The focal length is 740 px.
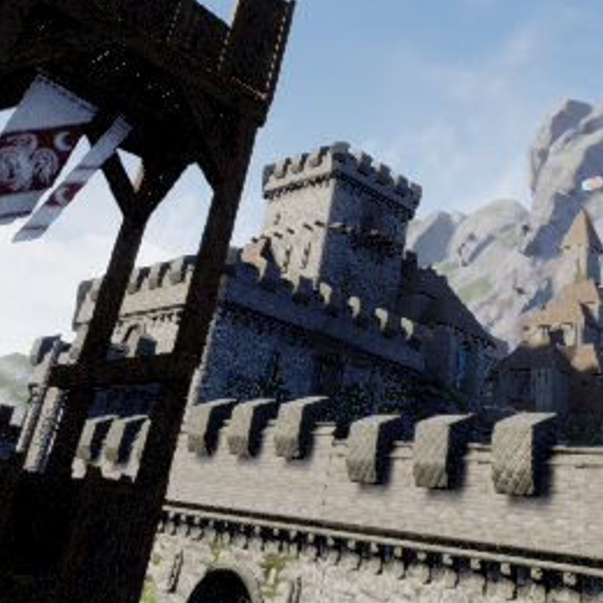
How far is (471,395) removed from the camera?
214ft

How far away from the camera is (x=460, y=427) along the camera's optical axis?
23.9 metres

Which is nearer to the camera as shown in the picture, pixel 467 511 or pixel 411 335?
pixel 467 511

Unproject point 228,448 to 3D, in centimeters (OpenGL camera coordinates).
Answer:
(-279, -562, -3262)

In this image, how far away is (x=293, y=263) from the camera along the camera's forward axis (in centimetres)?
6593

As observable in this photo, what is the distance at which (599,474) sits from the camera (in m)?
19.9

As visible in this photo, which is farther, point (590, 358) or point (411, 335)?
point (590, 358)

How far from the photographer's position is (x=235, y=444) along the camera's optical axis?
31.7 m

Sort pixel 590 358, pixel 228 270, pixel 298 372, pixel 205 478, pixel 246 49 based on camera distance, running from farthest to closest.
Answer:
pixel 590 358 → pixel 298 372 → pixel 228 270 → pixel 205 478 → pixel 246 49

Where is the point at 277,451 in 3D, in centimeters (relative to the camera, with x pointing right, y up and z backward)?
(-75, -525, -2967)

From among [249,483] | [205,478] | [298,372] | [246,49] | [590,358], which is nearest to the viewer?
[246,49]

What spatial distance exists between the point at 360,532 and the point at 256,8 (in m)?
18.6

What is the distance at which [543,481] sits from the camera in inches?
832

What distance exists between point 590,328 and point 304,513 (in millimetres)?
54804

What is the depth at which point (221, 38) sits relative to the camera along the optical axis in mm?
11661

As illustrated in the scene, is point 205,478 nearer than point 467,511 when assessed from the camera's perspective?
No

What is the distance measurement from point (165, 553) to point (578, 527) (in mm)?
19751

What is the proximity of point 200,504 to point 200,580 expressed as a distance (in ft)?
8.82

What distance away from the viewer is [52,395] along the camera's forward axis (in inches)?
2120

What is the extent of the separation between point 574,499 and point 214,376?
31.3 m

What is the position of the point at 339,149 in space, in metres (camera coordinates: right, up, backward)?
(3.46, 13.71, -64.85)

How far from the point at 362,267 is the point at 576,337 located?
79.6 ft

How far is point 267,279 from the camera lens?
51.1 m
